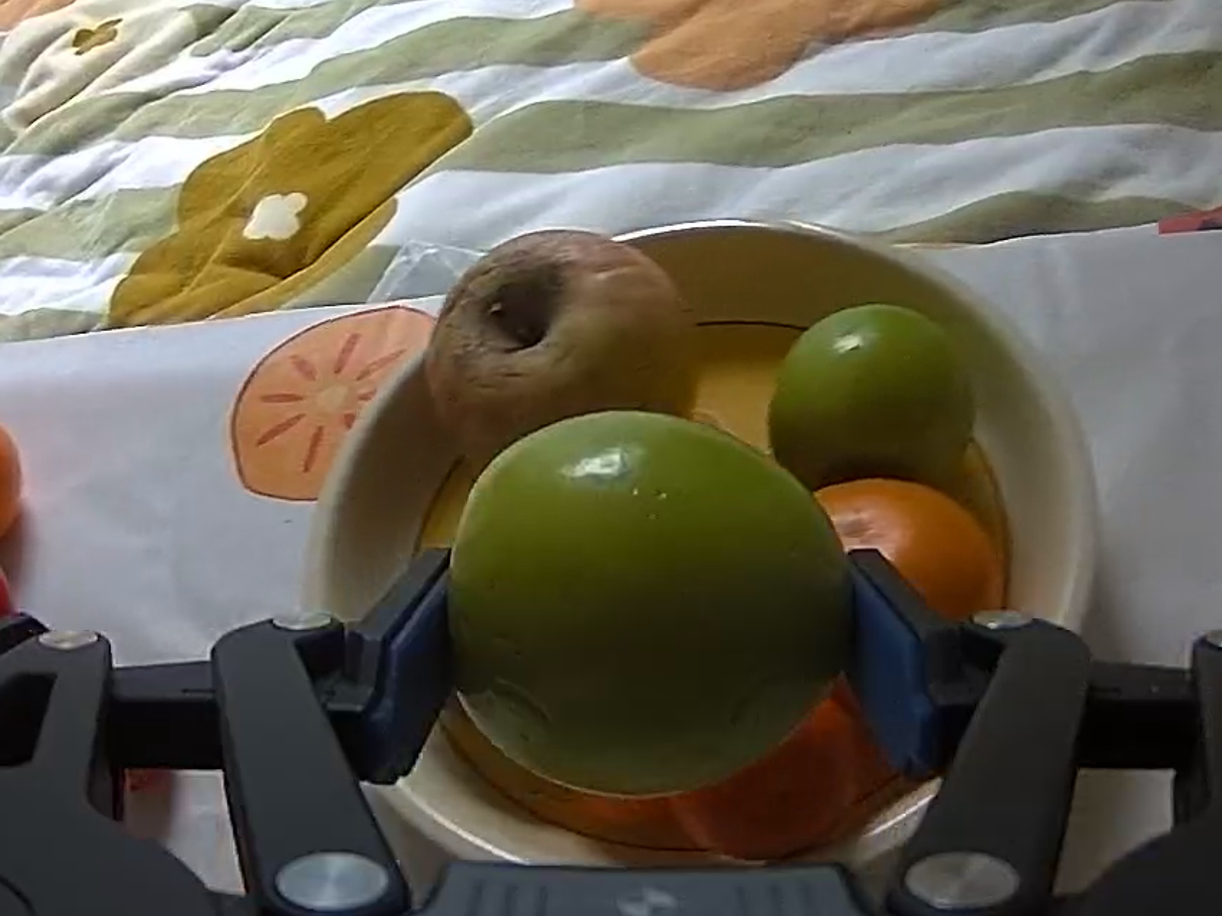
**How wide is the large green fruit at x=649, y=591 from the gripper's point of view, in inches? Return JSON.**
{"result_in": 1.8}

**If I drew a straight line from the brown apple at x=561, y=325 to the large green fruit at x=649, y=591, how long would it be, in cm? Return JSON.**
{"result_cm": 16.0}

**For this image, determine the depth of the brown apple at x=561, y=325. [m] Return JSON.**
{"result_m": 0.270}

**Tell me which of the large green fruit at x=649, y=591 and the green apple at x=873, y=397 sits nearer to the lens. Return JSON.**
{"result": "large green fruit"}

